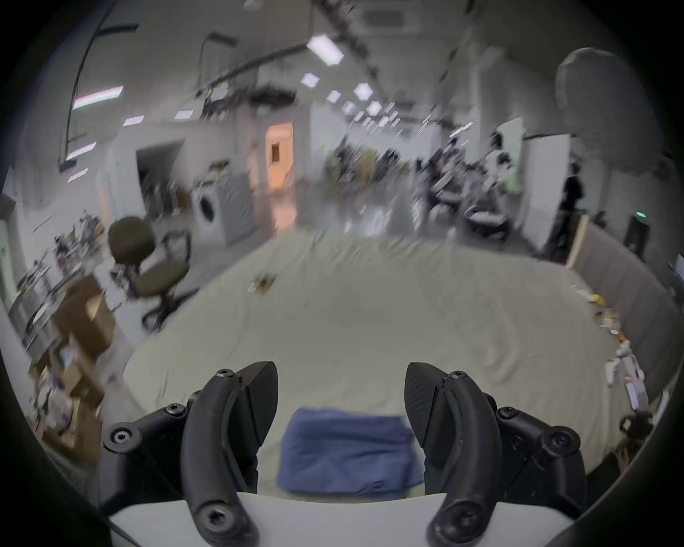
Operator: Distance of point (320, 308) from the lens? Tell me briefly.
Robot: The camera is 60.3 cm from point (320, 308).
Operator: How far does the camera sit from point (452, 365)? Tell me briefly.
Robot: Estimated at 40.8 cm.
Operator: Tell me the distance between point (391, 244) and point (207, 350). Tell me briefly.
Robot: 90.2 cm
